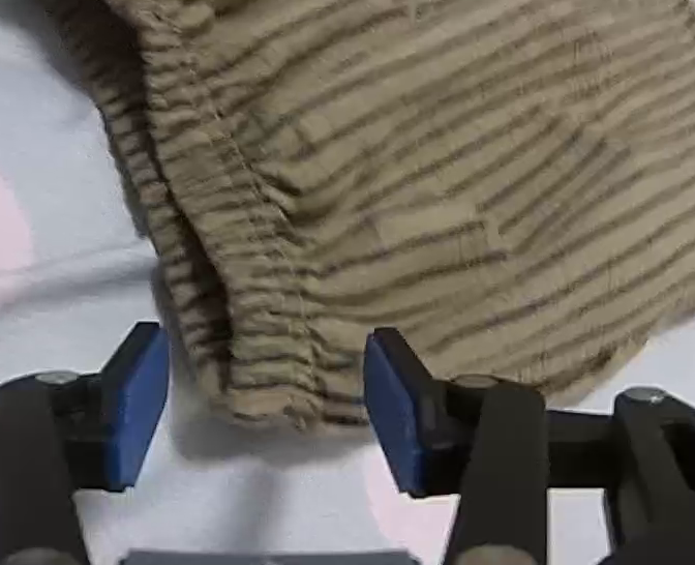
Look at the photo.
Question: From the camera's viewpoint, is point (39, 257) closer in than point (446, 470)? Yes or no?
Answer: No.

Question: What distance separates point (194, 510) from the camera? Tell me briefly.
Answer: Estimated at 15.8 centimeters.

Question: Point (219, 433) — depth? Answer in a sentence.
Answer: Point (219, 433) sits about 16.8 centimeters away.

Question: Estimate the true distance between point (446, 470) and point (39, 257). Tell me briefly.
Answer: Approximately 10.9 centimeters.

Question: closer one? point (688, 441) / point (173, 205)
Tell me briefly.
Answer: Looks like point (688, 441).

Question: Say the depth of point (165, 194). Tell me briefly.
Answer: Estimated at 17.3 centimeters.

